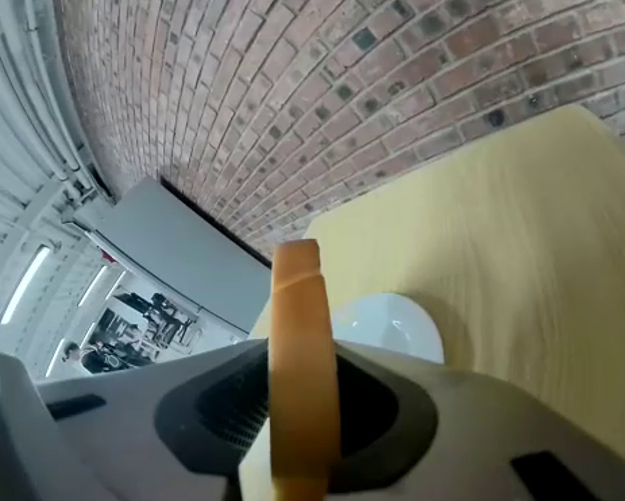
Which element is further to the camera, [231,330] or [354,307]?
[231,330]

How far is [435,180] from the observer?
302 mm

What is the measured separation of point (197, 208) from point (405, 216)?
1540 millimetres

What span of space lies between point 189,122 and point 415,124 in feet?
2.84

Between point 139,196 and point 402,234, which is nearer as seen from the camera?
point 402,234

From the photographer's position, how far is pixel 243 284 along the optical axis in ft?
4.83

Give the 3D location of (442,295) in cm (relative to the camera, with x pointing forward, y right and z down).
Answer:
(18.9, 13.2, 4.5)

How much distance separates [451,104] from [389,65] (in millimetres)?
167

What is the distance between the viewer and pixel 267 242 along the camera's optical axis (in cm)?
138.9

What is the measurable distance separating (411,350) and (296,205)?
82.5 centimetres

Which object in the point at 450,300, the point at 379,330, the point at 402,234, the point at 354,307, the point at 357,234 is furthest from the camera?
the point at 357,234

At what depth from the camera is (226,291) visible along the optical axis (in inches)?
54.26

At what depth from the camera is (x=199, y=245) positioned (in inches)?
51.37

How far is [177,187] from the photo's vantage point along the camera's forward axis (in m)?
1.26

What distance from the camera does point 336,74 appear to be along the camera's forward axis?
0.41 metres

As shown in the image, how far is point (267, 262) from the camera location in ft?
5.61

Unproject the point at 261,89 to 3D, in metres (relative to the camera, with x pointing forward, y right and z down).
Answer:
(0.503, -0.147, -0.482)

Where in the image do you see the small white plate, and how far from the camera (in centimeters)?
[393, 324], 19.8 centimeters

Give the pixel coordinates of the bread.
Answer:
(300, 363)
